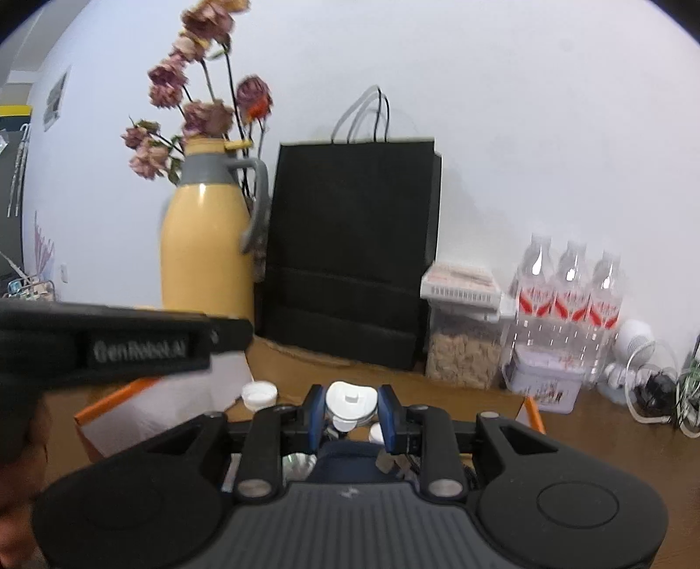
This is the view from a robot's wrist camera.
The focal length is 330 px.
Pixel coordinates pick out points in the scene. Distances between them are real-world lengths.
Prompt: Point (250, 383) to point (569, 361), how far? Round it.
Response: Roughly 42 cm

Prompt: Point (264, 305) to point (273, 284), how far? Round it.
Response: Roughly 4 cm

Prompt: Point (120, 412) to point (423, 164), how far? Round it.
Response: Roughly 42 cm

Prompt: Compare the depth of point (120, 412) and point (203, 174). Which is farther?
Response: Point (203, 174)

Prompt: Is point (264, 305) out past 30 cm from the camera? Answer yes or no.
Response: Yes

